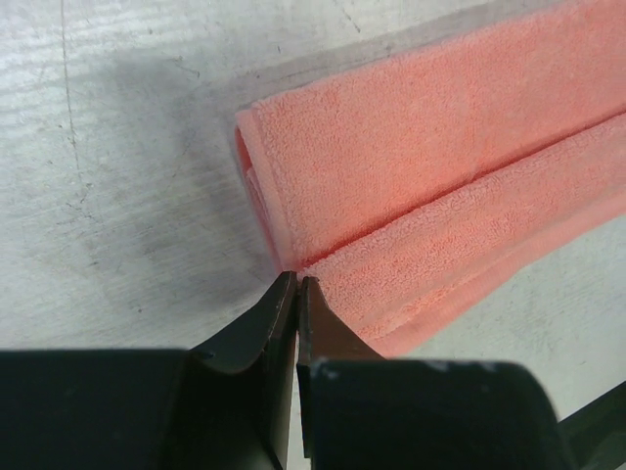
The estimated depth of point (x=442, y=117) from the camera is 17.1 cm.
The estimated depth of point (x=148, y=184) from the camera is 14.3 cm.
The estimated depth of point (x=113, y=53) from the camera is 12.5 cm.
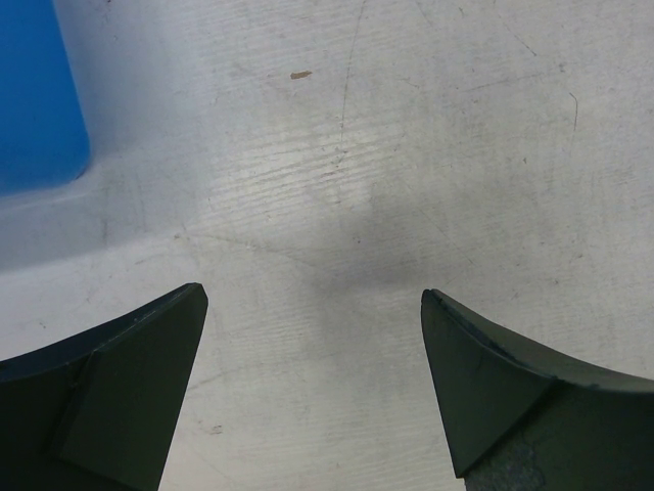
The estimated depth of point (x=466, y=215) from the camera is 23.6 cm.
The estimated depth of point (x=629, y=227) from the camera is 23.0 cm.
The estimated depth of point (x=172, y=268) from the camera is 25.4 cm.
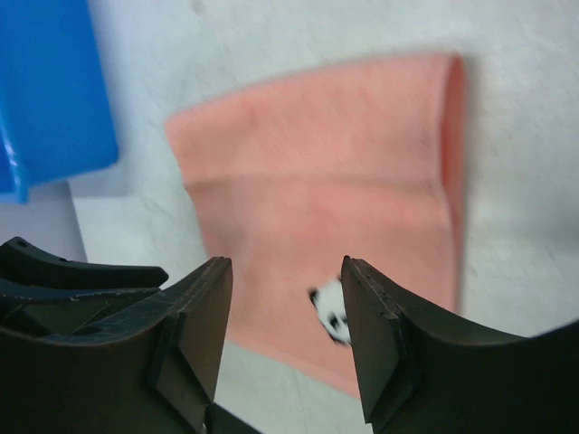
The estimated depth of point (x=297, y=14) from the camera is 24.9 cm.
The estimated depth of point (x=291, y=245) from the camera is 29.3 cm.
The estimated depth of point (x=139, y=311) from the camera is 8.9 cm.
